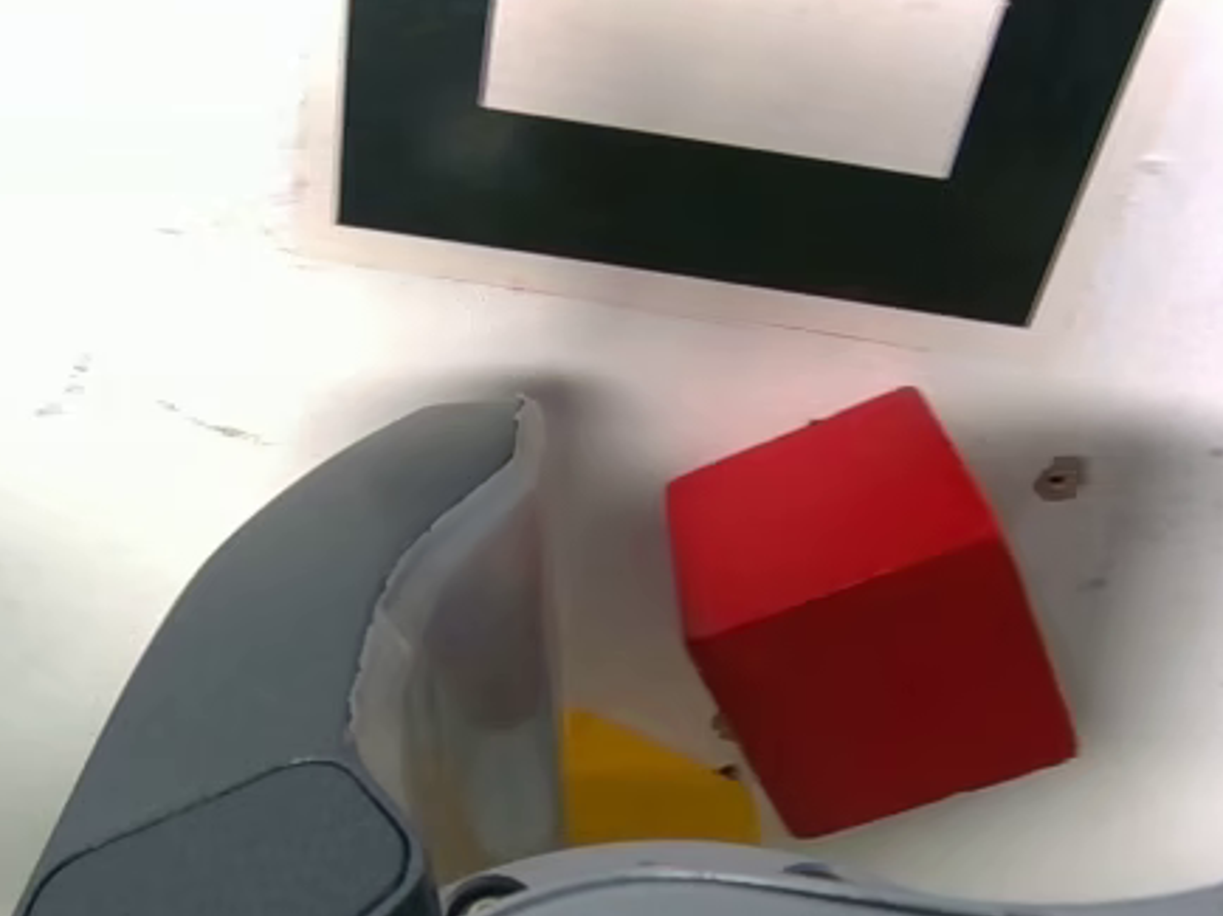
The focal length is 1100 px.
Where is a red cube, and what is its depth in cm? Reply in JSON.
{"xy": [863, 613], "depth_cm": 13.0}
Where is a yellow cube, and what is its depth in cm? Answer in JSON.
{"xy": [638, 787], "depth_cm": 19.4}
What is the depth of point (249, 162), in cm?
14.6
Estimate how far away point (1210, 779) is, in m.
0.195
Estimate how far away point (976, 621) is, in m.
0.130
